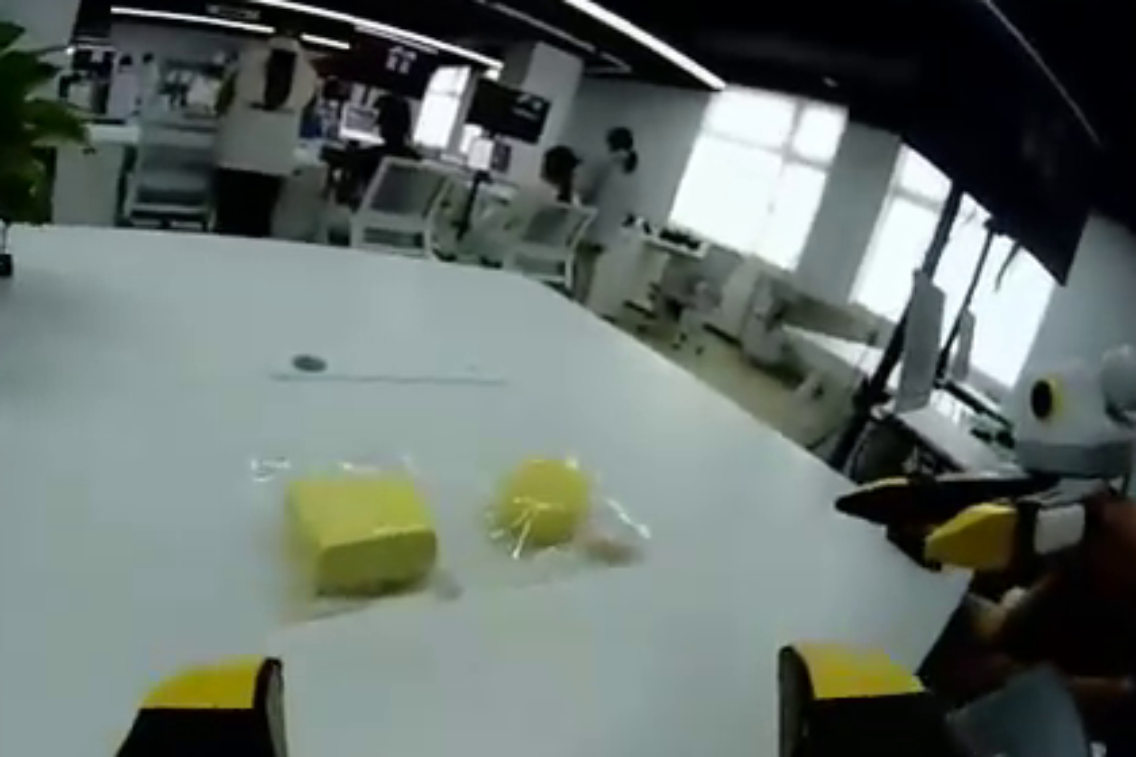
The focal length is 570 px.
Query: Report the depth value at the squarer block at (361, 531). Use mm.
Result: The squarer block at (361, 531) sits about 333mm away.
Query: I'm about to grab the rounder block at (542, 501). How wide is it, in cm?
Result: About 7.5cm.
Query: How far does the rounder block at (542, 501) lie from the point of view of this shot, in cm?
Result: 43.2cm, roughly.
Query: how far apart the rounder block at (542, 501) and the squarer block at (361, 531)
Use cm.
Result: About 14.9cm apart.
